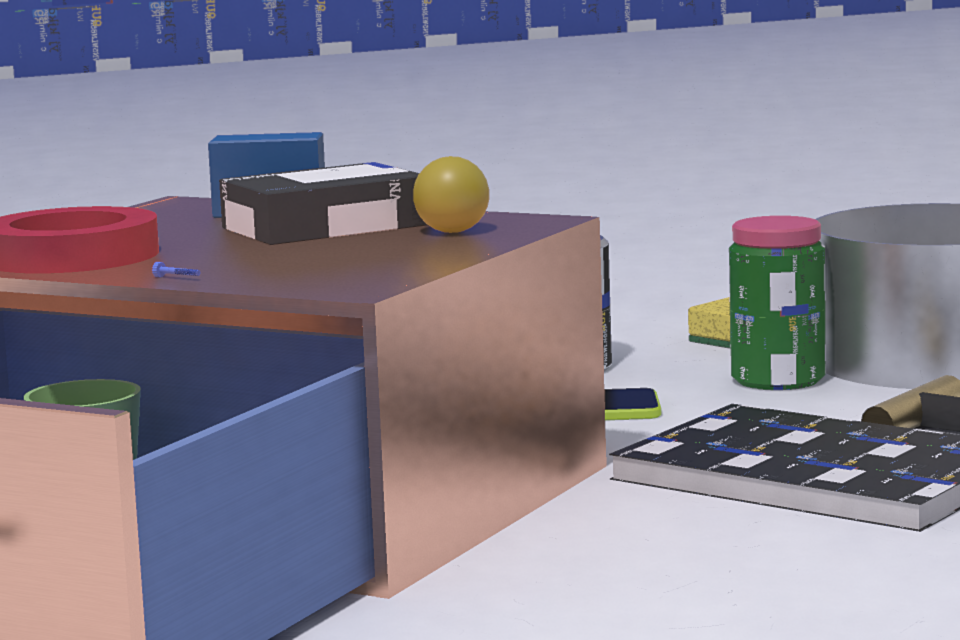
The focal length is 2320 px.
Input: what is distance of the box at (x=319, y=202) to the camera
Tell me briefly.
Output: Approximately 1.55 meters.
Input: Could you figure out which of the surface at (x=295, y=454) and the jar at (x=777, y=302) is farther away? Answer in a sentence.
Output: The jar at (x=777, y=302) is deeper.
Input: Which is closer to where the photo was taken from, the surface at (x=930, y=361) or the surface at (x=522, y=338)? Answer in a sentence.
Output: The surface at (x=522, y=338) is the nearer one.
